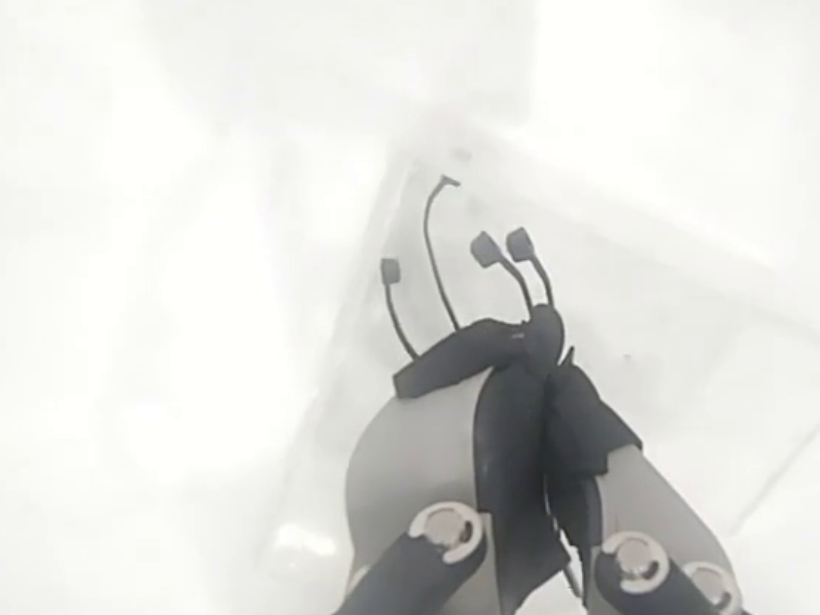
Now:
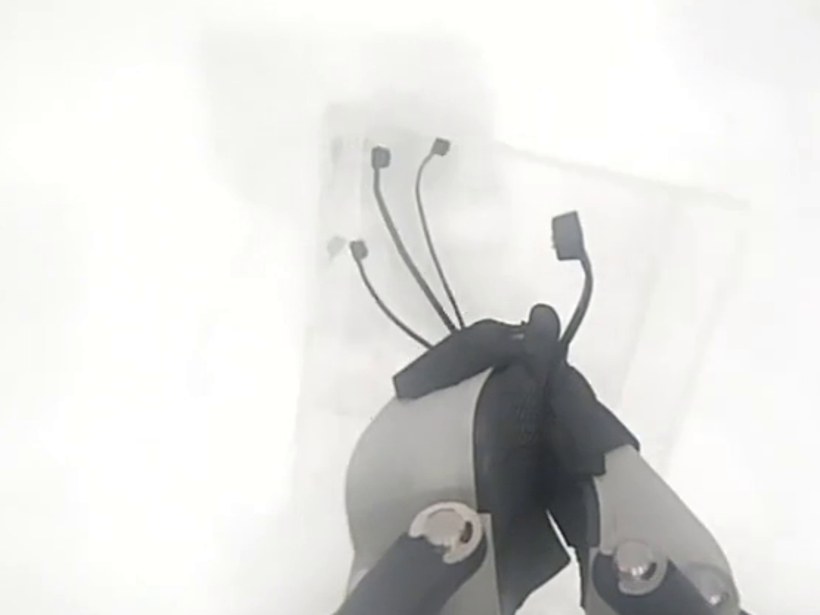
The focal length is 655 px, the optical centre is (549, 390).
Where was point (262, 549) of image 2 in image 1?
[254, 554]
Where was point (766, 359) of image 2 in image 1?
out of view
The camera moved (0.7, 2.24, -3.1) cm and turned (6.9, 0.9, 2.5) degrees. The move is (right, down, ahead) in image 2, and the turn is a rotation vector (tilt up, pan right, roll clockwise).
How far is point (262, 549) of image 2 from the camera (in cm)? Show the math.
Match in image 1: (254, 554)
Lens distortion: small
Corrected for the turn = (254, 554) rotated by (-6.9, -0.9, -2.5) degrees = (239, 656)
Parallax in y = 656 - 549 = 107 px
Pixels from centre = 656 - 390 = 266 px
Depth = (focal length * move down - pixels from centre * move ahead) / parallax = (655 * 2.24 - 266 * (-3.1)) / 107 = (1467.2 - (-824.6)) / 107 = 2291.8 / 107 = 21.4 cm
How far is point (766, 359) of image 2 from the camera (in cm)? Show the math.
Match in image 1: out of view, so can't triangulate
Estimated depth: about 20.8 cm
